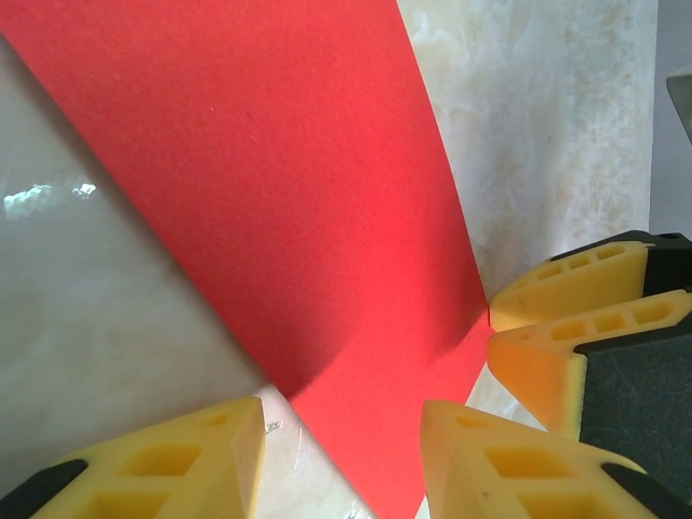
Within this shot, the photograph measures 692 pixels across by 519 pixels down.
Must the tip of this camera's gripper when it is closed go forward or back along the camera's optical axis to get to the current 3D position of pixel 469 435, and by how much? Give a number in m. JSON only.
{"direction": "back", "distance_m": 0.021}

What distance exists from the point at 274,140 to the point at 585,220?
25.4 centimetres

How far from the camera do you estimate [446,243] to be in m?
0.15

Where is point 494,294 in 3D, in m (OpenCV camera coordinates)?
(0.069, 0.014, 0.187)

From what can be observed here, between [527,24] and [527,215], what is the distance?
8.5cm

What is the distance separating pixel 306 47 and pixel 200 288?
59 mm

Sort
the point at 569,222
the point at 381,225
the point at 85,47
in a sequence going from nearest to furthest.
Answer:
1. the point at 85,47
2. the point at 381,225
3. the point at 569,222

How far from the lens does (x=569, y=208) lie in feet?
0.82

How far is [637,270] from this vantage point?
5.74 inches

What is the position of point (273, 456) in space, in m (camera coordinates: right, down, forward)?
(-0.016, 0.048, 0.104)

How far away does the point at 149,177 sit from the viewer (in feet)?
0.25

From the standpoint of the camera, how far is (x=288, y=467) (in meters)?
0.11

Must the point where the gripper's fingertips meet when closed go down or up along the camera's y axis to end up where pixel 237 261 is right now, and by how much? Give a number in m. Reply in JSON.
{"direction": "up", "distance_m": 0.035}

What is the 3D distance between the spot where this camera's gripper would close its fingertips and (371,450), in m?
0.05

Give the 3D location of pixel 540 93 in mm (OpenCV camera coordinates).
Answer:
(96, -81, 202)

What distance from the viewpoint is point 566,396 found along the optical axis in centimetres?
11.2

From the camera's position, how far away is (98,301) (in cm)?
7.2

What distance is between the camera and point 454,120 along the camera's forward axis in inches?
5.83

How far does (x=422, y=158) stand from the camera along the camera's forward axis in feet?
0.44

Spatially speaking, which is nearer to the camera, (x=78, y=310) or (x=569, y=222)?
(x=78, y=310)

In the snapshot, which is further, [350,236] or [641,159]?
[641,159]

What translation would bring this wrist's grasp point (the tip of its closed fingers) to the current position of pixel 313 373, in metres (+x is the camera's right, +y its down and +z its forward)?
(-0.008, -0.006, 0.017)

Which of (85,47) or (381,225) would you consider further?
(381,225)

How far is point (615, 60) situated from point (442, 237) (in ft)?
0.82

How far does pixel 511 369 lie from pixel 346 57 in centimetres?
10.1

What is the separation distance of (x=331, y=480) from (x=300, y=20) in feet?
0.39

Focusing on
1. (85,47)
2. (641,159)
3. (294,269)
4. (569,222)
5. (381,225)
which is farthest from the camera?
(641,159)
